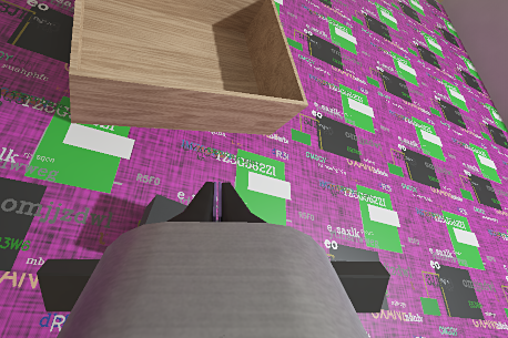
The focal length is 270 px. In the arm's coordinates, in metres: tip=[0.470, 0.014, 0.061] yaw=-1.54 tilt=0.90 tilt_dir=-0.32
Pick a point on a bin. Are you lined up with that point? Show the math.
Bin: at (175, 43)
Spot straight below the gripper: (169, 224)
Gap right in the picture ≈ -0.005 m (as if seen from straight overhead; perspective puts the point's pixel right of the landing spot)
Gap up in the picture ≈ 0.215 m
Picture right, in the arm's axes = (cos(yaw), sin(yaw)) = (cos(-1.54), sin(-1.54)) = (0.031, -1.000)
Picture up, in the arm's axes = (-sin(yaw), cos(yaw)) = (1.000, 0.031)
Move = gap right × picture right + gap up × picture up = -0.005 × (0.031, -1.000) + 0.215 × (1.000, 0.031) = (0.215, 0.012) m
New position = tip + move = (0.470, 0.014) + (0.215, 0.012) = (0.685, 0.026) m
Distance to move = √(0.215² + 0.012²) = 0.215 m
Lined up (within 0.02 m)? 0.215 ≥ 0.02, so no
